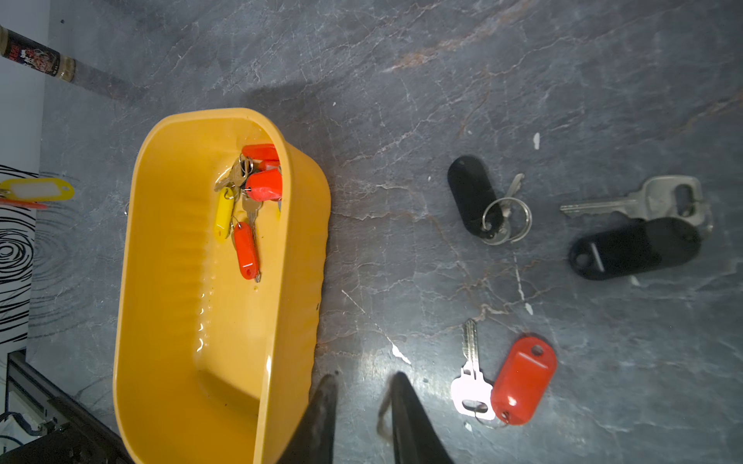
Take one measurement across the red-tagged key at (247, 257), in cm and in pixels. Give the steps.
Actual size ≈ 4.9 cm
Edges: (239, 222), (252, 279)
Size in the image = sqrt((252 - 239)^2 + (279 - 222)^2) = 58 px
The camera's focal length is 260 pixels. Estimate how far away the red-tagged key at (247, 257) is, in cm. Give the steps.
Distance = focal length * actual size / size in the image = 260 * 4.9 / 58 = 22.0 cm
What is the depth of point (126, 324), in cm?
21.1
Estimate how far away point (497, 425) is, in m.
0.15
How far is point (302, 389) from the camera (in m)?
0.18
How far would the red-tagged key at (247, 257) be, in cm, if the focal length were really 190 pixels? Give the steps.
Distance = focal length * actual size / size in the image = 190 * 4.9 / 58 = 16.1 cm
